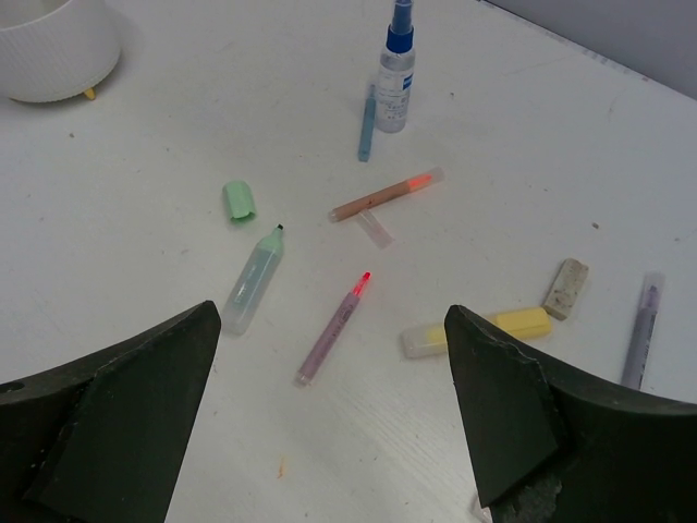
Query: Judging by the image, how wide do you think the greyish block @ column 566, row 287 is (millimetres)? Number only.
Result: 22
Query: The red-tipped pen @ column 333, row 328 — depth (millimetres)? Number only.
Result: 338
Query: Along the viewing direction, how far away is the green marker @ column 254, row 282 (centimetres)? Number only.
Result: 35.1
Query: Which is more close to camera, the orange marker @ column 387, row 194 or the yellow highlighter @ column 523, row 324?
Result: yellow highlighter
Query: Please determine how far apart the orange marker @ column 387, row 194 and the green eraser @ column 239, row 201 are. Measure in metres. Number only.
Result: 0.136
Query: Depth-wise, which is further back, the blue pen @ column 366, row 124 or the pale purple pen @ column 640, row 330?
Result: blue pen
